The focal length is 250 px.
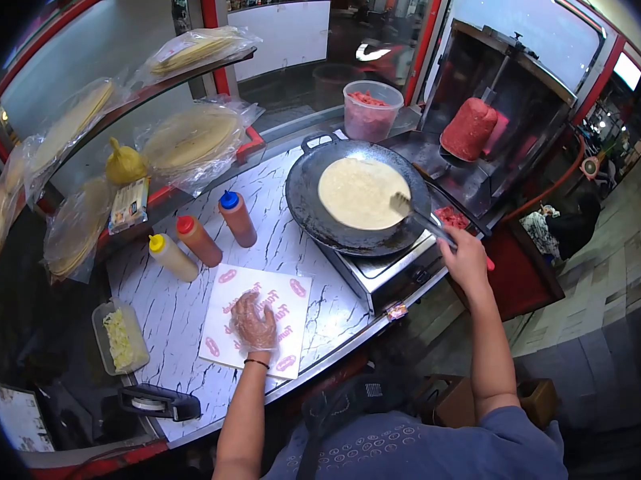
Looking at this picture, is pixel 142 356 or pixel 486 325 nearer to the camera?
pixel 486 325

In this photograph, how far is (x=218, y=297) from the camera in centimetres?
58.3

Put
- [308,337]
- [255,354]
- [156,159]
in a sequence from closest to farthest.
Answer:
[156,159] < [255,354] < [308,337]

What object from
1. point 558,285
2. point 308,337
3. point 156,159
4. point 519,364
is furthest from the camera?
point 519,364

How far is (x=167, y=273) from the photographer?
23.93 inches

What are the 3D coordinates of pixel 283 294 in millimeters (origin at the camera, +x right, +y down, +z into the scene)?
(-90, 133, 587)

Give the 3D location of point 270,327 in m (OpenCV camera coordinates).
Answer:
(-0.110, 0.190, 0.507)

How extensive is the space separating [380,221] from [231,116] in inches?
15.74

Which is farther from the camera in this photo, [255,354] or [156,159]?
[255,354]

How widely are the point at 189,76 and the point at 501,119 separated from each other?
0.816 metres

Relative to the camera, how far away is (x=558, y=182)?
1.563 ft

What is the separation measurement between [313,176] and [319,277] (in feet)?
0.821

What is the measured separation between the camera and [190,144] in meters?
0.420

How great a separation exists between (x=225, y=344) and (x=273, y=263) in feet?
0.799

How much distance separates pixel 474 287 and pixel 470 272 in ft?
0.092

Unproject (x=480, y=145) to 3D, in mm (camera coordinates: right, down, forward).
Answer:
(457, -281, 567)

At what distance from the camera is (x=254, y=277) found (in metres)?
0.606

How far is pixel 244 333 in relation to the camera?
0.491m

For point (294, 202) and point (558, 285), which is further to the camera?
point (558, 285)

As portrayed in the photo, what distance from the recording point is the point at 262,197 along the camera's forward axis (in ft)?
2.379

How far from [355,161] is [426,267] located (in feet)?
1.047

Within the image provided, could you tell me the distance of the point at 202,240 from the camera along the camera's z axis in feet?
1.719

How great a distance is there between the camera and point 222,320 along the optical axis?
0.556 meters
